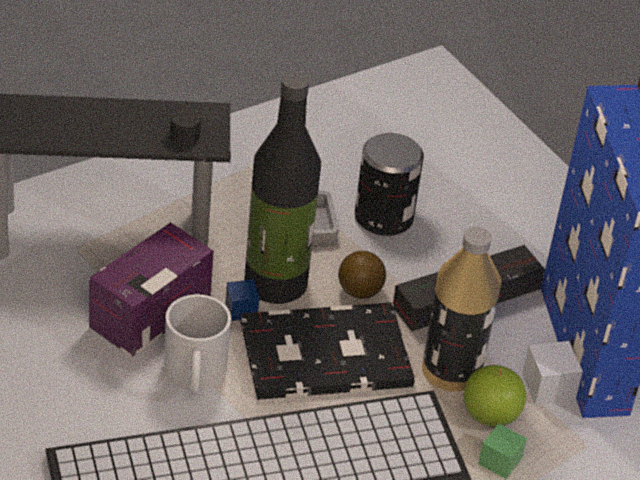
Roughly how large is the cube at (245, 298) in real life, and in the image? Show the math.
Physical span: about 3.9 cm
Endpoints: (225, 302), (258, 297)
Span in pixels = sqrt((258 - 225)^2 + (302 - 297)^2) = 33 px
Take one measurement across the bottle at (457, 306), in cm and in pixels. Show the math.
Physical span: about 6.6 cm
Endpoints: (433, 302), (493, 314)
Span in pixels = sqrt((493 - 433)^2 + (314 - 302)^2) = 61 px
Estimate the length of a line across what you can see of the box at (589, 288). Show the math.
Physical span: about 36.9 cm
Endpoints: (589, 86), (589, 417)
Span in pixels = 417 - 86 = 331 px
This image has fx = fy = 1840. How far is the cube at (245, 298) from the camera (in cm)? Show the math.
Distance = focal length * physical span / span in pixels = 1840 * 3.9 / 33 = 217.5 cm
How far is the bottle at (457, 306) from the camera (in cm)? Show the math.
Distance = focal length * physical span / span in pixels = 1840 * 6.6 / 61 = 199.1 cm
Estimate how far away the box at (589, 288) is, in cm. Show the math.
Distance = focal length * physical span / span in pixels = 1840 * 36.9 / 331 = 205.1 cm
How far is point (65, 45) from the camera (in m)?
3.842
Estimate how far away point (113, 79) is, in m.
3.773
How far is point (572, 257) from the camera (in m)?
2.076
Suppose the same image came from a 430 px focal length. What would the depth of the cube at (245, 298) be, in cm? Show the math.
Distance = focal length * physical span / span in pixels = 430 * 3.9 / 33 = 50.8 cm
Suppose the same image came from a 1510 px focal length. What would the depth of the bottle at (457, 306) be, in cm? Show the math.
Distance = focal length * physical span / span in pixels = 1510 * 6.6 / 61 = 163.4 cm
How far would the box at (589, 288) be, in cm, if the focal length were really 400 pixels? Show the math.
Distance = focal length * physical span / span in pixels = 400 * 36.9 / 331 = 44.6 cm
